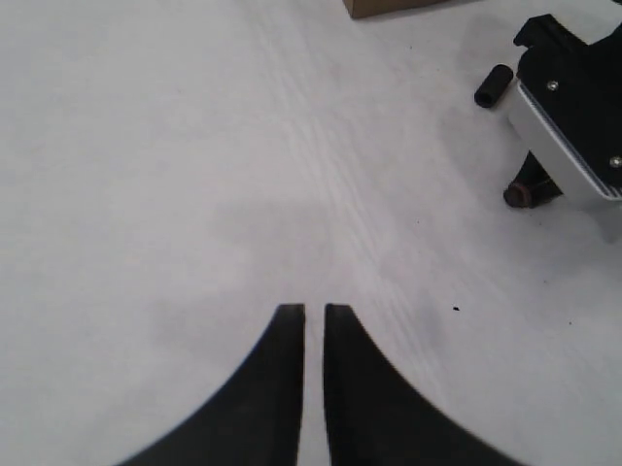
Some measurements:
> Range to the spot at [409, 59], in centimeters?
Somewhere near 42.1 centimeters.
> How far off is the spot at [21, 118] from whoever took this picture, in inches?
The spot at [21, 118] sits about 14.9 inches away.
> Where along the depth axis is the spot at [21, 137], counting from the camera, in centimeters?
37.0 centimeters.
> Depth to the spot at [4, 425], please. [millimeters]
That's 281 millimeters.
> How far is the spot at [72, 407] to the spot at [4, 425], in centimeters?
My estimate is 3.9 centimeters.
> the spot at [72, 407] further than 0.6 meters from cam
no
